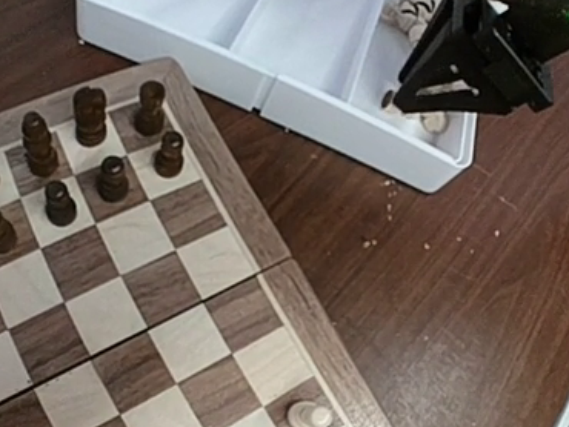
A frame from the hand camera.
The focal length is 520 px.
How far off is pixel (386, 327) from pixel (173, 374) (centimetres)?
13.2 centimetres

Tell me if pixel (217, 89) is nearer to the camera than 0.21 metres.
No

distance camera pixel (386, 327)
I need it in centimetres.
29.9 centimetres

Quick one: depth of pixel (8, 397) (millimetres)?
203 millimetres

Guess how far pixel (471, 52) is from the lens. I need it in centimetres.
26.6 centimetres

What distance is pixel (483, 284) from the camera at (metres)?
0.331 metres

